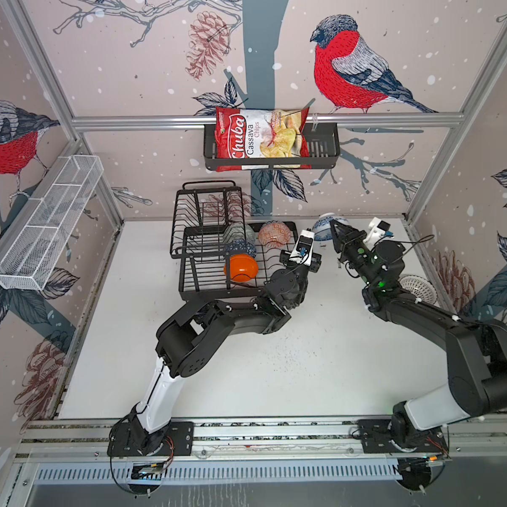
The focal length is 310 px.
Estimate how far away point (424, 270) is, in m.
1.109
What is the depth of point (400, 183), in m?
1.184
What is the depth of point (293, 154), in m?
0.910
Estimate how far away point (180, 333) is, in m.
0.539
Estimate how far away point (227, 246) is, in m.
1.061
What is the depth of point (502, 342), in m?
0.465
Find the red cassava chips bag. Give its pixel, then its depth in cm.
(240, 133), 90.5 cm
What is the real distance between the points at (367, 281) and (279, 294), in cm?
23.2
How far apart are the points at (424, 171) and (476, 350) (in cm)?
85.9
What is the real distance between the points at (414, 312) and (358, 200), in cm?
73.9
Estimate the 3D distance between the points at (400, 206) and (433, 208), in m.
0.115
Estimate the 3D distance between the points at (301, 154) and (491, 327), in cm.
64.0
